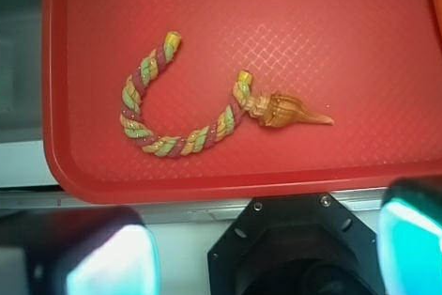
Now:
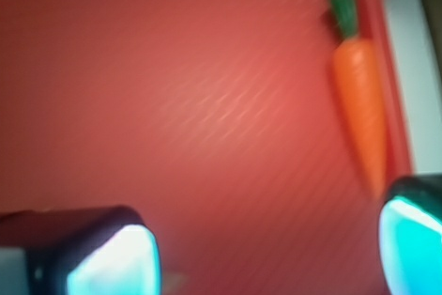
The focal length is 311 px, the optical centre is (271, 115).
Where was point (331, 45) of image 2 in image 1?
out of view
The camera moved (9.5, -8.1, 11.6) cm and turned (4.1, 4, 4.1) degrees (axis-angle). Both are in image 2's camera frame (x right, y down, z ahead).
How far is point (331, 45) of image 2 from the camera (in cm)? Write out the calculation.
Match in image 1: out of view, so can't triangulate
Depth by eye ≈ 23.6 cm
